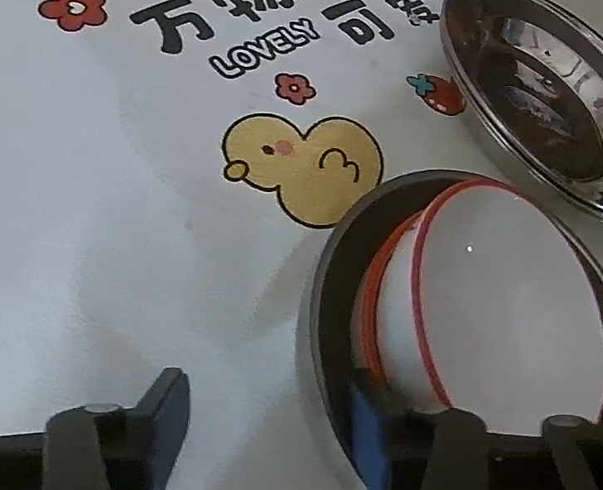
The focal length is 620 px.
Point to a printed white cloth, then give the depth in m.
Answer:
(12,127), 0.216 m

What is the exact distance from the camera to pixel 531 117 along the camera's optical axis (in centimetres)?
31.3

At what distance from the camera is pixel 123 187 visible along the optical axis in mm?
221

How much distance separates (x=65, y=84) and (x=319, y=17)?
140 mm

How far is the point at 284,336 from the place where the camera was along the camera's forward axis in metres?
0.21

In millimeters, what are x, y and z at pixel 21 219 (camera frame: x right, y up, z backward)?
(-97, 9, -201)

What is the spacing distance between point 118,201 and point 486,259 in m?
0.13

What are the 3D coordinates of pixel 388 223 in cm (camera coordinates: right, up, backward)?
(2.4, 0.6, -17.1)

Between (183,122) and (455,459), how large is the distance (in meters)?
0.19

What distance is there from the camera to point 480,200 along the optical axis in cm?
16.4

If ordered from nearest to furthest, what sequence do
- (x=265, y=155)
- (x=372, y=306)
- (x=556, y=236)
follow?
(x=372, y=306), (x=556, y=236), (x=265, y=155)

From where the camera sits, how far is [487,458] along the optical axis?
0.275 ft

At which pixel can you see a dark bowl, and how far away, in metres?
(325, 294), 0.155 metres

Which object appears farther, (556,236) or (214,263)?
(214,263)

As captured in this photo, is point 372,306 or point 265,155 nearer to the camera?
point 372,306

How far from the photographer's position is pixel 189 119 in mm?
247

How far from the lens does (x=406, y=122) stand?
0.29 m

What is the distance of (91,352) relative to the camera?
0.614 feet

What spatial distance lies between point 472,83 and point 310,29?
8.9 cm
